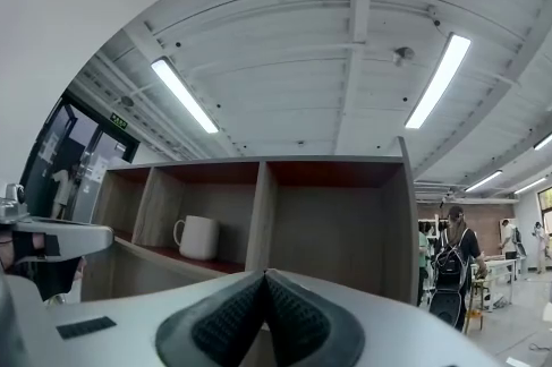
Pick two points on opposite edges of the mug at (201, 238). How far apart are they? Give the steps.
Real size ≈ 7.9 cm
Edge pixels: (182, 235), (217, 241)
Size in pixels = √((217 - 182)² + (241 - 235)²) = 36 px
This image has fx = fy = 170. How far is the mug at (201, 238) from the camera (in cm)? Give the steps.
Depth = focal length · real size / size in pixels = 170 · 7.9 / 36 = 37.3 cm
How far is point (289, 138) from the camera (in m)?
3.050
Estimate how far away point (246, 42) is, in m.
1.451
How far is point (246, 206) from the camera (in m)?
0.442
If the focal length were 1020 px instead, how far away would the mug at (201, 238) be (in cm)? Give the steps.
Depth = focal length · real size / size in pixels = 1020 · 7.9 / 36 = 223.8 cm
